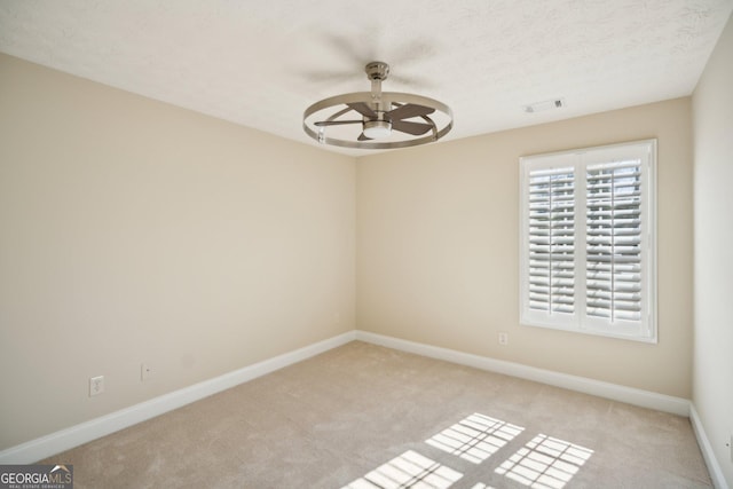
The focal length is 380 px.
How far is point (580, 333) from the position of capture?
11.3 feet

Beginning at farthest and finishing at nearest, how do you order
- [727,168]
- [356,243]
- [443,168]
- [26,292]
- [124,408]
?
[356,243]
[443,168]
[124,408]
[26,292]
[727,168]

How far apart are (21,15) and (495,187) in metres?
3.75

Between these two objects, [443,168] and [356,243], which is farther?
[356,243]

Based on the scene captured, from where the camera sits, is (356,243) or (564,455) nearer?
(564,455)

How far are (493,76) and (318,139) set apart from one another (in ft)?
4.18

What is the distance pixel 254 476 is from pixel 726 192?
3.07m

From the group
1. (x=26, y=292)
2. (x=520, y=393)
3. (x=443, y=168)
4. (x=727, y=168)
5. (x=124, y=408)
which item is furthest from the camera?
(x=443, y=168)

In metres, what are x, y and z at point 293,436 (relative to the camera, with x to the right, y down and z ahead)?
(-0.52, 1.39, 2.71)

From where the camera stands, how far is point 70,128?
258 centimetres

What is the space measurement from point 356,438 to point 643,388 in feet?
8.01

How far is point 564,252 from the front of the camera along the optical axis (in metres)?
3.49

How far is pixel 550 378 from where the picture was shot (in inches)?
143

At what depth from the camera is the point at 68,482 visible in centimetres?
220

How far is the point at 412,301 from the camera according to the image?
466cm

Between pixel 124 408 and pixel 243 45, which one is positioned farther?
pixel 124 408

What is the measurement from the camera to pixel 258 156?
12.7ft

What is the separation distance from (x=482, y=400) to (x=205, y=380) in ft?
8.17

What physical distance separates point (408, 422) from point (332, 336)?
2.06 metres

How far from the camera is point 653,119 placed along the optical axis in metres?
3.08

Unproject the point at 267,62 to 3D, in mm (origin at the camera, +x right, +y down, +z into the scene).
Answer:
(-629, -1156, 2393)

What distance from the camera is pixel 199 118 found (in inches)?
132

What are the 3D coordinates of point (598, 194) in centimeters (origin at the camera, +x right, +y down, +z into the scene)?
(203, -44, 330)
